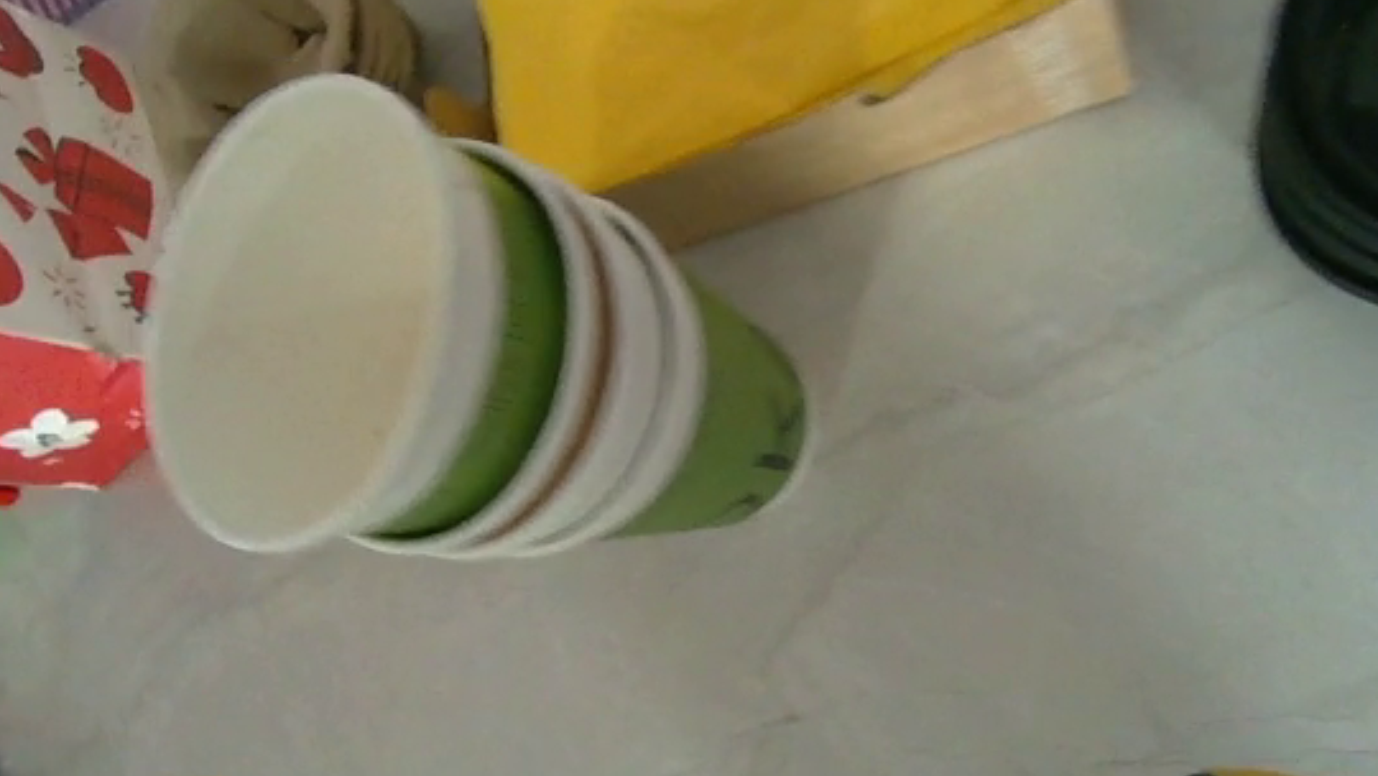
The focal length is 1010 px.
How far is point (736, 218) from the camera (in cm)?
32.9
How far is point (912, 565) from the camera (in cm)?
30.0
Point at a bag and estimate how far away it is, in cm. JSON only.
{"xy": [29, 208], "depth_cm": 42.4}
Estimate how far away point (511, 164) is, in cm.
19.4
